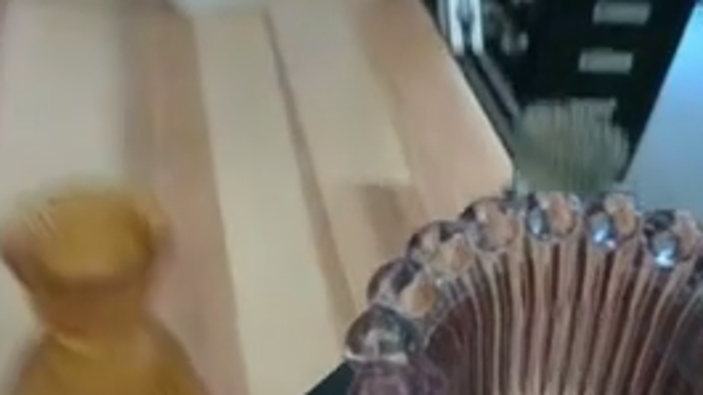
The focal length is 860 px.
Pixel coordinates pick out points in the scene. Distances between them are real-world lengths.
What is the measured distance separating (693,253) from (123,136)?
1.335ft

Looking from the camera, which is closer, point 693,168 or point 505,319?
point 505,319

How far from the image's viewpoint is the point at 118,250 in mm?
236

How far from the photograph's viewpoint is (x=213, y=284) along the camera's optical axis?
1.231ft

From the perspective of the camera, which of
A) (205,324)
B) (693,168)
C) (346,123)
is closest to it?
(205,324)

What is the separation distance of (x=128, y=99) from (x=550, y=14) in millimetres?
400

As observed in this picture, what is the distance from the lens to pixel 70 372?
0.27 metres

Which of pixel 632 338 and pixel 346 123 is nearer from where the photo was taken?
pixel 632 338

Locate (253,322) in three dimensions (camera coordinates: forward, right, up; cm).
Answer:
(36.0, -3.9, -5.1)

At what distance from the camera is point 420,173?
0.45 metres

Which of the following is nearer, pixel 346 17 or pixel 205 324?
pixel 205 324

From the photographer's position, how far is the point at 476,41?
1.904 feet

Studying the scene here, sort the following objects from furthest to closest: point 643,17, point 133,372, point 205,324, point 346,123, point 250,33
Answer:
point 643,17 → point 250,33 → point 346,123 → point 205,324 → point 133,372

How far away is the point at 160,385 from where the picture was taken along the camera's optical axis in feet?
0.90

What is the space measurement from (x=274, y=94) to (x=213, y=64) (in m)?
0.04

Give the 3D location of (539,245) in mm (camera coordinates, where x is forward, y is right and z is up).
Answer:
(83, 19, -5)

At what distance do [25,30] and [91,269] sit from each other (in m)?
0.34

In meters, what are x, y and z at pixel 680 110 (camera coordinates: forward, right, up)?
(2.525, 1.008, 0.269)

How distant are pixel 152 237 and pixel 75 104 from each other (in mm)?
258

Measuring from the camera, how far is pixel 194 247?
39.3 cm

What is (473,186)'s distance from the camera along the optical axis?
1.468ft

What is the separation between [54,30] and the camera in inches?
21.04

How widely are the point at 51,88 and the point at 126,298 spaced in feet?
0.89
